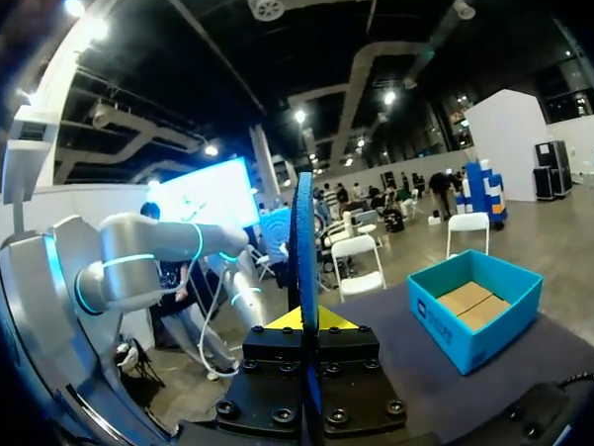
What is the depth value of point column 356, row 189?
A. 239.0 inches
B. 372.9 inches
A.
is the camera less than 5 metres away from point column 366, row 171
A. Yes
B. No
B.
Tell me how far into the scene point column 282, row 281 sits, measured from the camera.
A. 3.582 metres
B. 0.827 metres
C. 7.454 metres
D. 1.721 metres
A.
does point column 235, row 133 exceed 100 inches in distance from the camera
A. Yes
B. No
A.
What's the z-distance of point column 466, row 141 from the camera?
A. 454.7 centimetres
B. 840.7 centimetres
A.
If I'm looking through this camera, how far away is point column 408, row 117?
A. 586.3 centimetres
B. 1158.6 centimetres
A.
